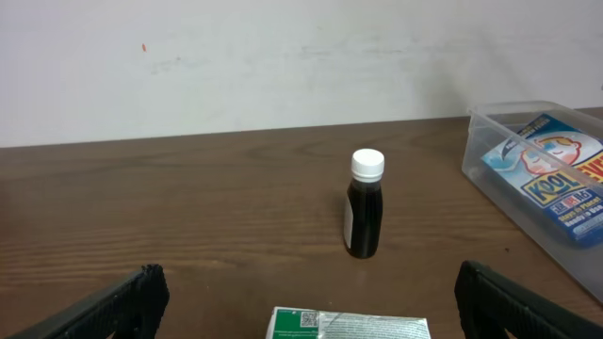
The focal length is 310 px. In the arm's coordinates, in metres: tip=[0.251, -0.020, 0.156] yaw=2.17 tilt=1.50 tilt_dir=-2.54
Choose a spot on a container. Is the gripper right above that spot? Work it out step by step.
Container: at (578, 264)
Spot straight below the gripper: below the picture
Offset right in the picture ≈ 0.256 m
Offset up in the picture ≈ 0.133 m
Picture right, in the arm's axes = (cos(yaw), sin(yaw)) = (cos(2.17), sin(2.17)) = (-0.564, 0.826)
Picture up, in the arm's axes = (-sin(yaw), cos(yaw)) = (-0.826, -0.564)
Move = offset right × picture right + offset up × picture up = 0.256 × (-0.564, 0.826) + 0.133 × (-0.826, -0.564) = (-0.254, 0.136) m
New position = tip + move = (0.251, -0.020) + (-0.254, 0.136) = (-0.003, 0.116) m
Length of the move = √((-0.254)² + 0.136²) = 0.288 m
Lined up (within 0.02 m)? 0.288 ≥ 0.02, so no
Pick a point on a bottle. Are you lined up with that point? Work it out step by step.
Bottle: at (365, 199)
Spot straight below the gripper: below the picture
Offset right in the picture ≈ 0.058 m
Offset up in the picture ≈ 0.170 m
Picture right, in the arm's axes = (cos(yaw), sin(yaw)) = (cos(2.17), sin(2.17)) = (-0.564, 0.826)
Picture up, in the arm's axes = (-sin(yaw), cos(yaw)) = (-0.826, -0.564)
Move = offset right × picture right + offset up × picture up = 0.058 × (-0.564, 0.826) + 0.170 × (-0.826, -0.564) = (-0.173, -0.048) m
New position = tip + move = (0.251, -0.020) + (-0.173, -0.048) = (0.078, -0.068) m
Length of the move = √((-0.173)² + (-0.048)²) = 0.180 m
Lined up (within 0.02 m)? 0.180 ≥ 0.02, so no
